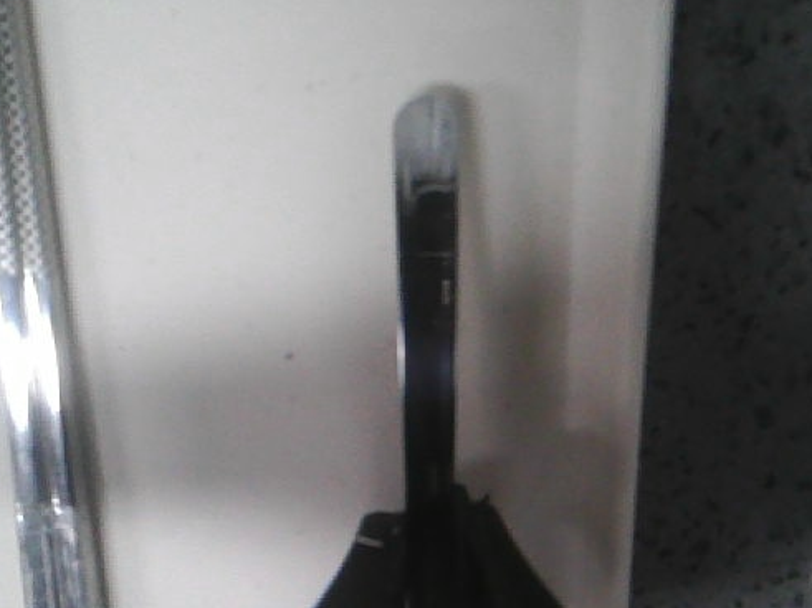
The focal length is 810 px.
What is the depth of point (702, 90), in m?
0.115
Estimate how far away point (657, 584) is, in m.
0.137
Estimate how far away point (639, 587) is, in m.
0.137
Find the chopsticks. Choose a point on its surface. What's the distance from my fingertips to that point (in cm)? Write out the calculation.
Where the fingertips would meet: pixel (439, 574), depth ≈ 11.7 cm
Chopsticks: pixel (28, 385), depth ≈ 12.5 cm
Forward = object depth - fingertip depth = 12.5 - 11.7 = 0.8 cm
Right of the fingertips ≈ -6.2 cm
Down from the fingertips ≈ -2.7 cm
Total distance = sqrt(forward^2 + right^2 + down^2) = sqrt(0.8^2 + (-6.2)^2 + (-2.7)^2) = 6.8 cm
